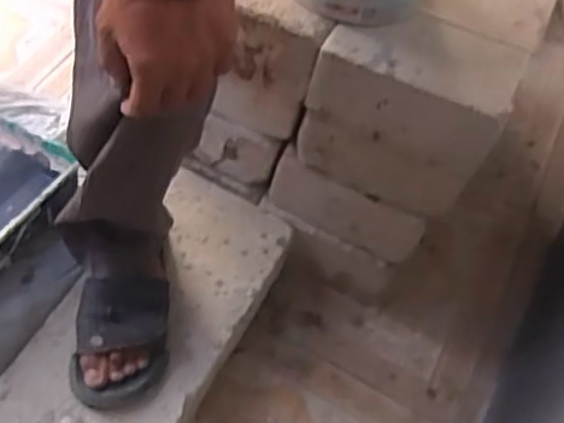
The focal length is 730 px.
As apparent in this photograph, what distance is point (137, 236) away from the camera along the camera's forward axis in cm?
84.0

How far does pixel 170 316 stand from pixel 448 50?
441mm

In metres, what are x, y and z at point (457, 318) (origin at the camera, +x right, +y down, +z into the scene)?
(0.246, 0.152, 1.117)

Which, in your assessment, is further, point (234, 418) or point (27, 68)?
point (27, 68)

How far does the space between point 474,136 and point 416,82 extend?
8.1 centimetres

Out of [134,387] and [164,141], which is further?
[134,387]

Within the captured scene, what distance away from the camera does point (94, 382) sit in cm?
81.2

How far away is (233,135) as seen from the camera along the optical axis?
963 mm

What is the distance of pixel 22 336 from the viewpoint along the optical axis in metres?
0.861

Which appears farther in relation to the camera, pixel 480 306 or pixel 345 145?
pixel 480 306

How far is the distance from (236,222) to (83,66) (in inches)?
16.60

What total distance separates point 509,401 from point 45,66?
87.6cm

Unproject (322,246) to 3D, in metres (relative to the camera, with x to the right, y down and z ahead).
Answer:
(0.053, 0.048, 1.043)

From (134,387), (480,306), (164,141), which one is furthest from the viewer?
(480,306)

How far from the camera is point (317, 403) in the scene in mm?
986

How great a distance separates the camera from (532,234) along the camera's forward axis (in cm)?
122.6

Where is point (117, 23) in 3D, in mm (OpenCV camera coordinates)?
(-104, -120, 451)

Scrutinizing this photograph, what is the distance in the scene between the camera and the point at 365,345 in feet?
3.466

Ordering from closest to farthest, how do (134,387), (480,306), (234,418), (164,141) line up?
(164,141)
(134,387)
(234,418)
(480,306)

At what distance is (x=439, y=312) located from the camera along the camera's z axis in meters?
1.122

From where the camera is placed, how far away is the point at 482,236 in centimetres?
123.0

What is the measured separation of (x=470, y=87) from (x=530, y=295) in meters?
0.454

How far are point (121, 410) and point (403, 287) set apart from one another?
19.41 inches
